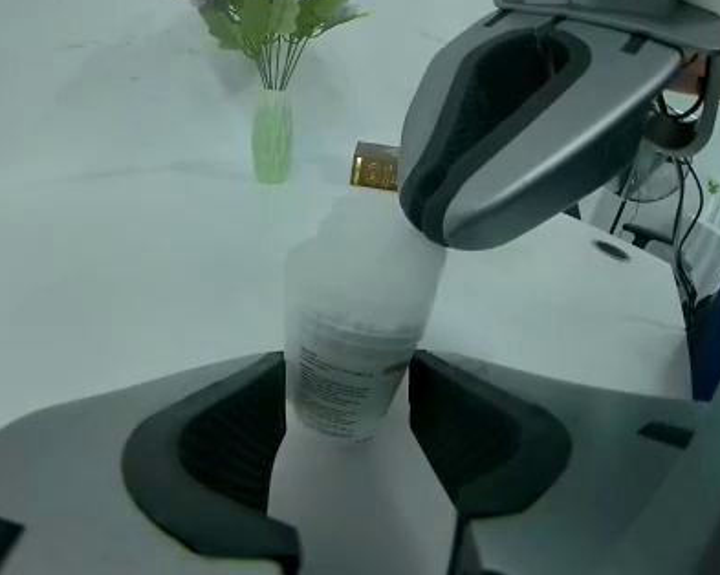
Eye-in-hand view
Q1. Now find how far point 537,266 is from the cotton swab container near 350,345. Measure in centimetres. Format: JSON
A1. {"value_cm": 28.0}

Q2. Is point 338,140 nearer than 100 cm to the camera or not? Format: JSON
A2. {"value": true}

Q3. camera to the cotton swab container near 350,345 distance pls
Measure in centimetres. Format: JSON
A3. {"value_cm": 8.0}

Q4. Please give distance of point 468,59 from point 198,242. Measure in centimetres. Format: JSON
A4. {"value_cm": 24.0}

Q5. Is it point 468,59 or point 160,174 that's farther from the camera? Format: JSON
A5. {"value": "point 160,174"}

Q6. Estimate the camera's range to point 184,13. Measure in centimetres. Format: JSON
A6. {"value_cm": 22.6}

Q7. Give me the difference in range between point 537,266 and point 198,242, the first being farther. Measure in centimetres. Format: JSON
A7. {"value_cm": 5.6}

